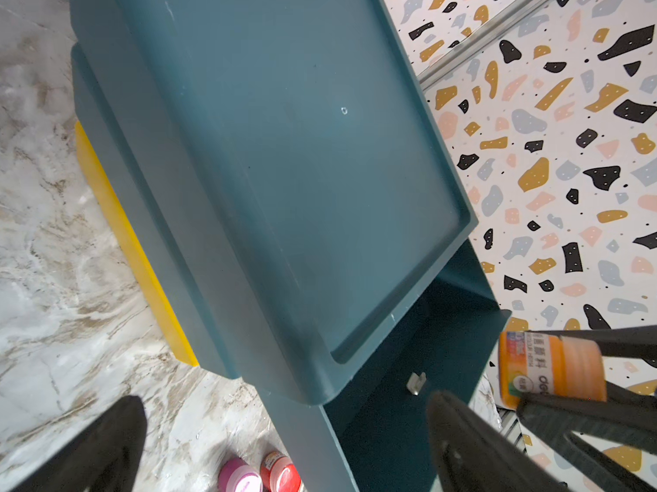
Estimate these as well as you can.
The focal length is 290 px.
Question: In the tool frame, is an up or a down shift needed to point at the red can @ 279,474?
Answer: down

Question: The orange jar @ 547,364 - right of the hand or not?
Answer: yes

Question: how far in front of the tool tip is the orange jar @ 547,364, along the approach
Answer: approx. 1.0 in

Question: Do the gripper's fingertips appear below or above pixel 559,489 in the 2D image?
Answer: above

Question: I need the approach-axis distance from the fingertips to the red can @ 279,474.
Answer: approx. 3.9 in

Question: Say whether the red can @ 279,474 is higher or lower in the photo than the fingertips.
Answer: lower

